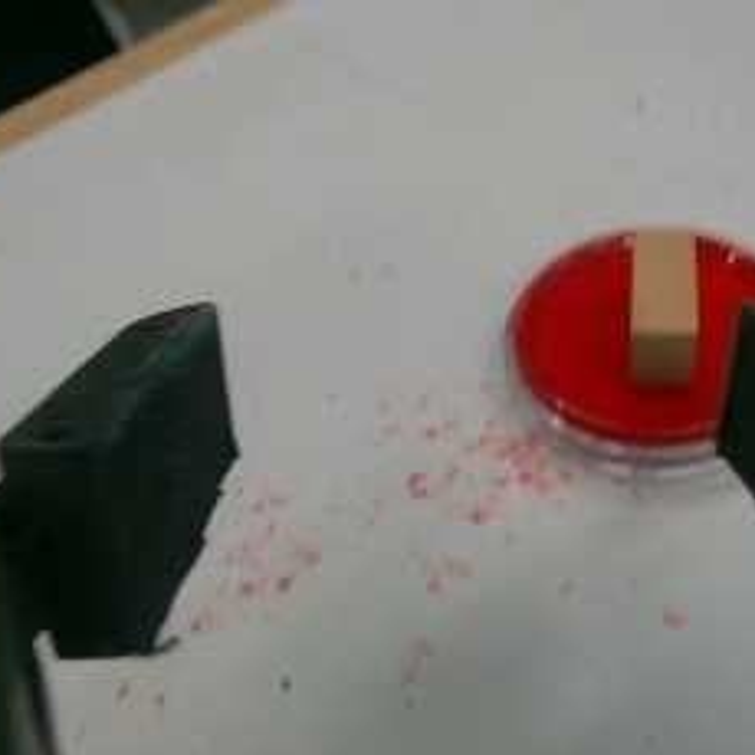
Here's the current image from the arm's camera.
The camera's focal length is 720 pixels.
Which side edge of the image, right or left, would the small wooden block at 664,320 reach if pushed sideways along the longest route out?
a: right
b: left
b: left
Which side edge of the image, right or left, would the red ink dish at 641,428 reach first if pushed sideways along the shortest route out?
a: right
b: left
a: right
